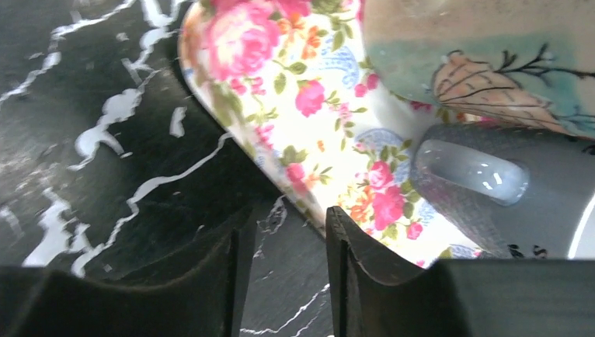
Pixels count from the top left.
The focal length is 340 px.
For this image, determine the depth of the grey cup at [535, 207]. -> Maybe 11.8 cm.
Tell me how far into the scene the pink floral tray at [318, 99] sits, measured from the camera. -> I'd say 13.9 cm.
What depth would a depth sensor at the camera report for the beige patterned cup at [504, 53]? -> Depth: 9.2 cm.
Find the distance between the spot at [393, 265] and the camera. -> 7.9 cm or so.
Is the spot at [5, 43] or the spot at [381, 230] the nearer one? -> The spot at [5, 43] is closest.
From the camera, how far is the spot at [454, 67]? -> About 10.9 cm.
what depth is the spot at [304, 222] at -> Depth: 16.8 cm.
